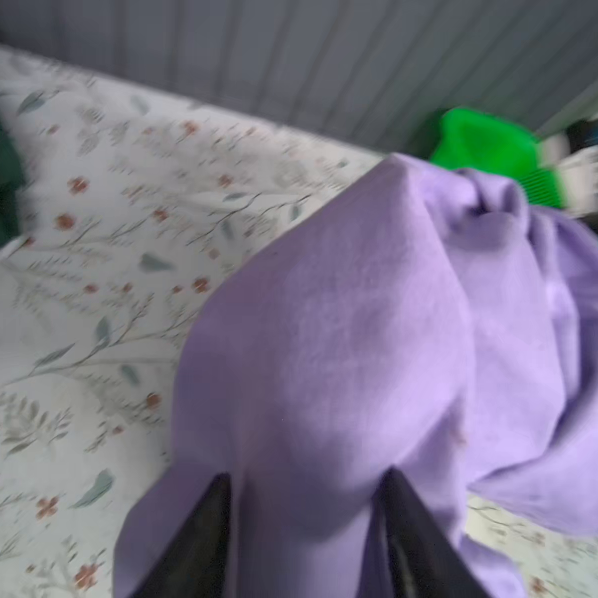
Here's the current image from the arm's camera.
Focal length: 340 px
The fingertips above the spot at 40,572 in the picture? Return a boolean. true
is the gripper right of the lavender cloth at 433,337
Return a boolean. false
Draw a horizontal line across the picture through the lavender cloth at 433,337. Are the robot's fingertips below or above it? below
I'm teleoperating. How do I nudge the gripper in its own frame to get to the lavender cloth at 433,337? 3.6 cm right, then 3.7 cm up, then 1.6 cm forward
